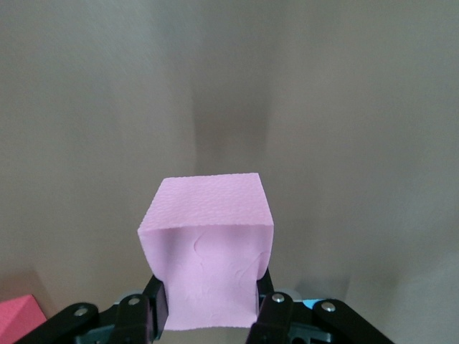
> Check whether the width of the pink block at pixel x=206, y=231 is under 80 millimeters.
yes
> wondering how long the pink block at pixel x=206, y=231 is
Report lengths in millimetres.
approx. 81 millimeters
